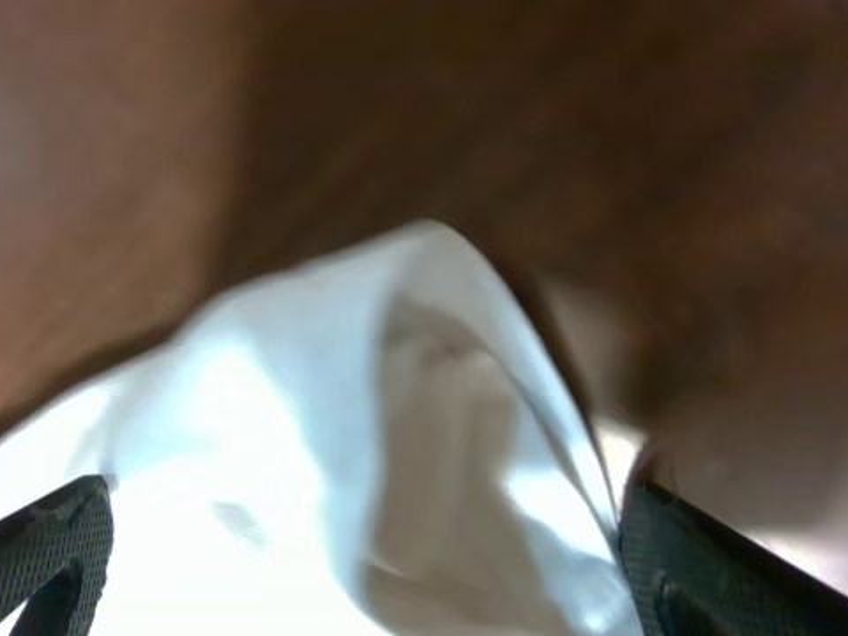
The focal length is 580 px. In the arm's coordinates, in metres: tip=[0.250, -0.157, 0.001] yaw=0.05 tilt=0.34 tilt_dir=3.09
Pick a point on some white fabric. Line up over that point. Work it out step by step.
White fabric: at (341, 447)
Spot straight below the gripper: (390, 482)
Offset right in the image ≈ -0.010 m
Offset up in the image ≈ 0.004 m
Image right, in the arm's axes = (cos(yaw), sin(yaw)) = (cos(0.05), sin(0.05)) = (0.999, 0.050)
Image up, in the arm's axes = (-sin(yaw), cos(yaw)) = (-0.050, 0.999)
Move = offset right · image right + offset up · image up = -0.010 · (0.999, 0.050) + 0.004 · (-0.050, 0.999) = (-0.010, 0.003) m
Goal = tip + move = (0.250, -0.157) + (-0.010, 0.003) = (0.240, -0.154) m
Distance to move = √((-0.010)² + 0.003²) = 0.010 m
Lined up before the move (within 0.02 m)? 0.010 < 0.02, so yes
